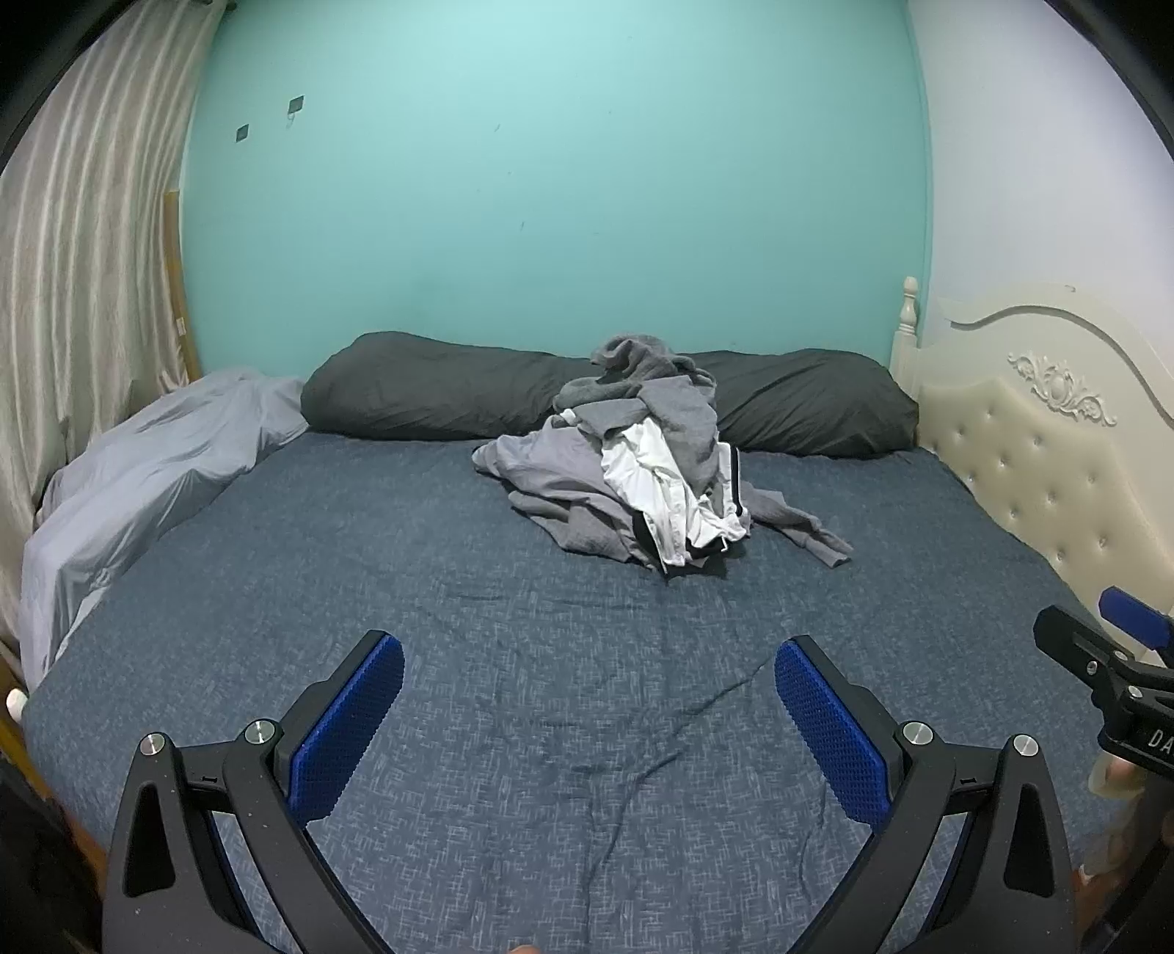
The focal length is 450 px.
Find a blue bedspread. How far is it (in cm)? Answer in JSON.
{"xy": [588, 766], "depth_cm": 42.4}
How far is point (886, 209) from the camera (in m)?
1.048
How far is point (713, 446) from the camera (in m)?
0.800
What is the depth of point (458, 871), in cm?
29.9
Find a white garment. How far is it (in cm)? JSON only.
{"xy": [642, 472], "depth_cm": 76.8}
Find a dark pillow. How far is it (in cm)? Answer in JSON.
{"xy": [800, 402], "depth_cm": 112.8}
